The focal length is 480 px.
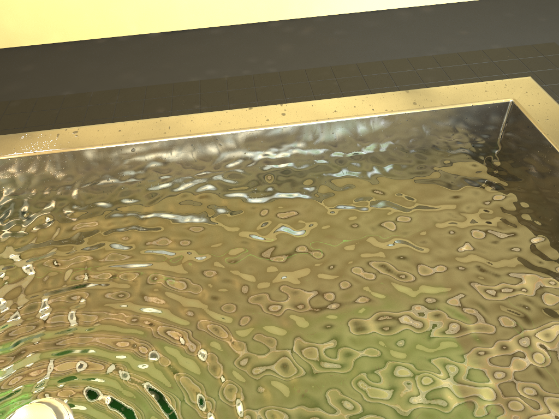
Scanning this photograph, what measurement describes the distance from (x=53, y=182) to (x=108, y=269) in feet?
1.05

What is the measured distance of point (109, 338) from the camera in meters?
0.87

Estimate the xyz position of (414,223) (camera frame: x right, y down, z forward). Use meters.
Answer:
(0.29, 0.05, 1.04)

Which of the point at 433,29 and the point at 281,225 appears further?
the point at 433,29

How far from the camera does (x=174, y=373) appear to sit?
0.81 m

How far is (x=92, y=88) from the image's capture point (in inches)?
112

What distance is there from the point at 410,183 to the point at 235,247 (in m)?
0.44

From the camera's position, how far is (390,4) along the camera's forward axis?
11.2 feet

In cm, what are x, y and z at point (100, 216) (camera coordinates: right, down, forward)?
(-41, 3, 110)

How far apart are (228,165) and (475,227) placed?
0.58 m

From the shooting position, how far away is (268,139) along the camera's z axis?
1.16 m

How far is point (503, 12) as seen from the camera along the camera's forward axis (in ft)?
10.8

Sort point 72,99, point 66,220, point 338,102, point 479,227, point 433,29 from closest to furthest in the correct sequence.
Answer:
point 479,227 < point 66,220 < point 338,102 < point 72,99 < point 433,29

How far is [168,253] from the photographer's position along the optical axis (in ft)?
3.34

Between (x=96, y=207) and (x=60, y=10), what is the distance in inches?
103

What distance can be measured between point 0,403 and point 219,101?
6.78 ft

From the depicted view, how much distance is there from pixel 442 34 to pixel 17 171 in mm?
2772

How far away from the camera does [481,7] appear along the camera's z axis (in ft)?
11.1

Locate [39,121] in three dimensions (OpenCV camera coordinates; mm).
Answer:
(-1289, -430, 2594)

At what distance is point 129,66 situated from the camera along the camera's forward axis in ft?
9.88

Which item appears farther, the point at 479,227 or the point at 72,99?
the point at 72,99

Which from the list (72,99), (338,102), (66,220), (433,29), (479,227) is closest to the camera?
(479,227)
